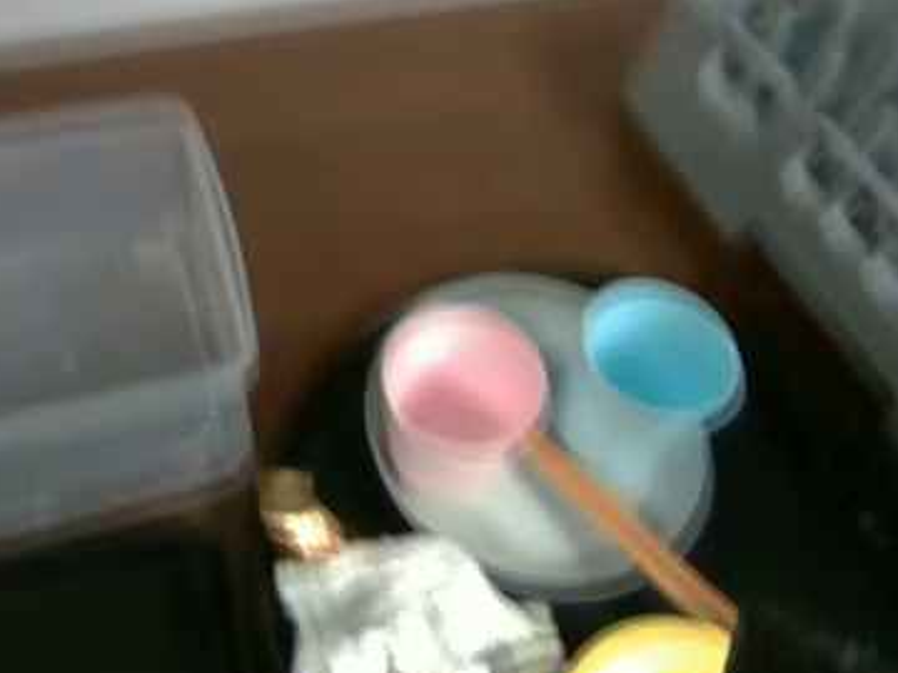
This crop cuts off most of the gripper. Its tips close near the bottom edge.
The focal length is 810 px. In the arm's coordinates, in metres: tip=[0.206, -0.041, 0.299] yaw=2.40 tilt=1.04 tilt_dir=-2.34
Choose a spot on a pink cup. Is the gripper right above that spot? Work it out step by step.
Pink cup: at (465, 365)
Where the gripper would land: below the picture
Gap right in the picture ≈ 0.072 m
Gap up in the picture ≈ 0.198 m
Picture right, in the arm's axes = (cos(yaw), sin(yaw)) = (cos(2.40), sin(2.40)) = (-0.737, 0.675)
Picture up, in the arm's axes = (-sin(yaw), cos(yaw)) = (-0.675, -0.737)
Move = gap right · picture right + gap up · picture up = 0.072 · (-0.737, 0.675) + 0.198 · (-0.675, -0.737) = (-0.187, -0.097) m
Target = tip + move = (0.206, -0.041) + (-0.187, -0.097) = (0.019, -0.138) m
Length of the move = √((-0.187)² + (-0.097)²) = 0.211 m
Lined up (within 0.02 m)? 0.211 ≥ 0.02, so no
